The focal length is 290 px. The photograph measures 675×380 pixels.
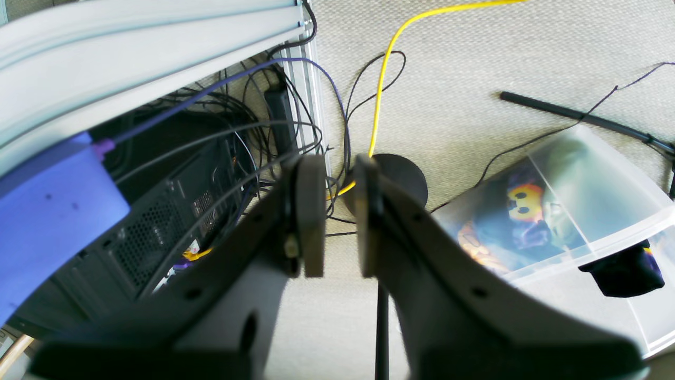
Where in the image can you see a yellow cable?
(384, 73)

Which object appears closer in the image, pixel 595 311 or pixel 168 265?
pixel 168 265

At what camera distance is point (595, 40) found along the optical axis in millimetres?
533

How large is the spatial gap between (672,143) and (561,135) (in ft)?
0.79

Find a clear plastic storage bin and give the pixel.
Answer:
(569, 211)

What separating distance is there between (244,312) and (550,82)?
729 millimetres

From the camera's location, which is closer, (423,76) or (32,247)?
(32,247)

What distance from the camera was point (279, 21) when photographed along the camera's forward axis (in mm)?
407

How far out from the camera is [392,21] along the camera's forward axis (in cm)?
56.5

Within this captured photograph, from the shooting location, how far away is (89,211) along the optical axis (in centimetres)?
14.3

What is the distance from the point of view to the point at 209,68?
0.26 m

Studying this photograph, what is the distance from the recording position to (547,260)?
51.6cm

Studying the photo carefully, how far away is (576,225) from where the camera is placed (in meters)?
0.50

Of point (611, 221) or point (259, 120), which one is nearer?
point (611, 221)

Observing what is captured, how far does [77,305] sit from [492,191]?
0.78 metres

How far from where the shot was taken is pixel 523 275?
0.54 m

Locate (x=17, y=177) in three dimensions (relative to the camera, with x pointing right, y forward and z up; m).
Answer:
(-0.136, 0.121, 0.005)

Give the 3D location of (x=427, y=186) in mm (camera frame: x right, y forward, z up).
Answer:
(234, 761, 10)

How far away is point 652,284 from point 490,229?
11.15 inches
